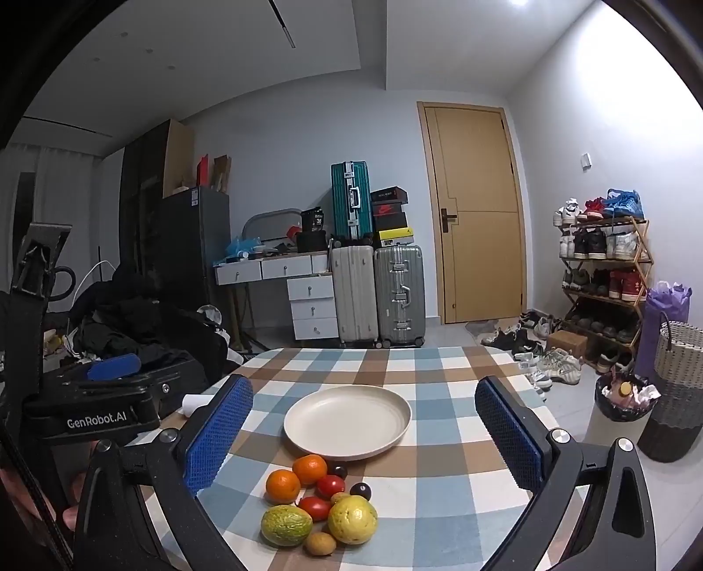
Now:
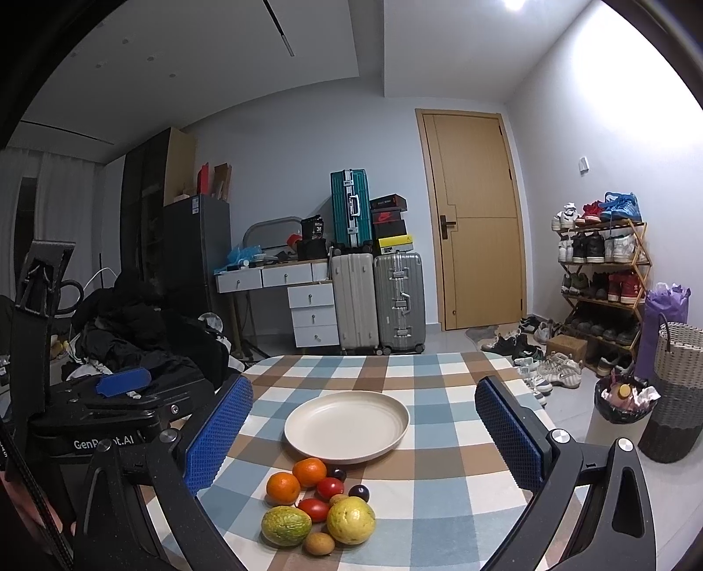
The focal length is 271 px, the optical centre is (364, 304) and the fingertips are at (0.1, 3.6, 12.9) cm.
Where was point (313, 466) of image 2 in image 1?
[313, 463]
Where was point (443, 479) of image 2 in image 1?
[446, 476]
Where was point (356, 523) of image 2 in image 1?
[358, 523]
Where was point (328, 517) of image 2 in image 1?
[329, 516]
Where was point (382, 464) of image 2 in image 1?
[384, 461]
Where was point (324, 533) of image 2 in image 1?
[325, 533]
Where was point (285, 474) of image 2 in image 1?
[285, 471]
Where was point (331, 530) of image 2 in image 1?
[332, 530]
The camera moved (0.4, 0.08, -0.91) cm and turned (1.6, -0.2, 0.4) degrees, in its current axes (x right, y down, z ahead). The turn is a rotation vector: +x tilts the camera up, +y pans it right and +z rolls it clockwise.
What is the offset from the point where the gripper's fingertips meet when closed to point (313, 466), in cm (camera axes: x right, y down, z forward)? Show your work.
In image 1: (313, 463)
Lens distortion: too large to triangulate
Estimated depth ≈ 28.2 cm
Right of the camera ≈ -6.2 cm
Down from the camera ≈ 19.6 cm
From the fingertips = (right, down, depth) - fingertips = (-6.2, 19.6, 28.2) - (0.1, 3.6, 12.9) = (-6.3, 16.0, 15.3) cm
If I closed now, would that point be between the fingertips? no
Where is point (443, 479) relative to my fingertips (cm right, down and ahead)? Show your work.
In image 1: (446, 476)
Lens distortion: too large to triangulate
Estimated depth ≈ 27.6 cm
Right of the camera ≈ 9.8 cm
Down from the camera ≈ 21.8 cm
From the fingertips = (right, down, depth) - fingertips = (9.8, 21.8, 27.6) - (0.1, 3.6, 12.9) = (9.7, 18.2, 14.7) cm
If I closed now, would that point be between the fingertips? no
